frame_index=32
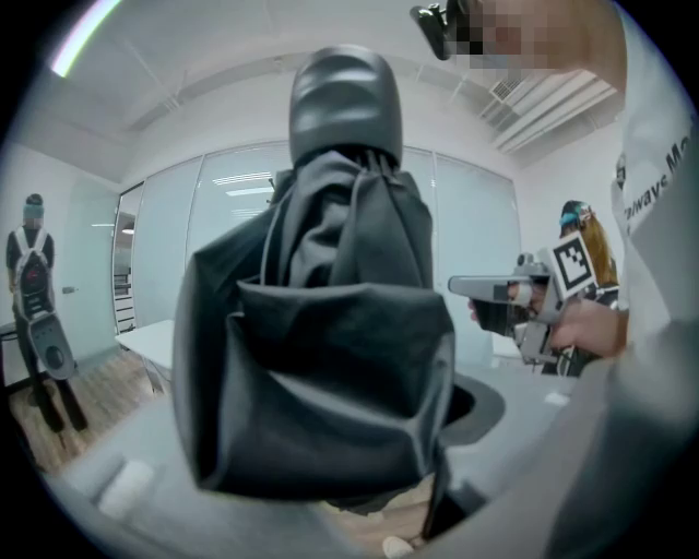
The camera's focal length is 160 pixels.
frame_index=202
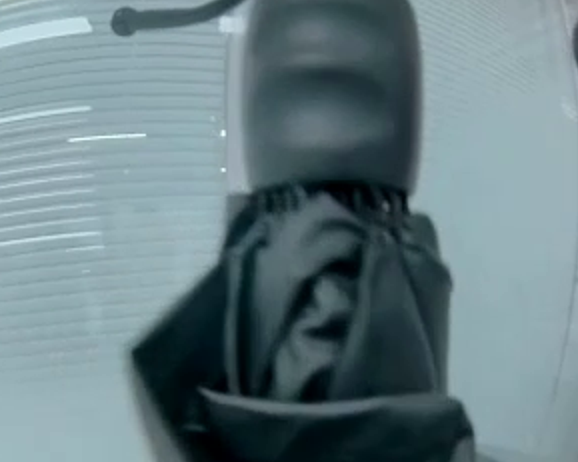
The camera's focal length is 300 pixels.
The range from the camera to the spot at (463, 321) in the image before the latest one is 5ft.
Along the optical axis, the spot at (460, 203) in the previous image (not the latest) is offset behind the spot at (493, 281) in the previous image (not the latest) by 4ft.
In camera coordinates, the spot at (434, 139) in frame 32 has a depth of 4ft.
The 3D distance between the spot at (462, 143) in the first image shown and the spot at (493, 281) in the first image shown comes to 8ft.
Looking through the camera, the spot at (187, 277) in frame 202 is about 2ft away.
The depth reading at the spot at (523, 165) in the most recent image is 3ft.
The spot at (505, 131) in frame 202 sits 3ft from the camera.
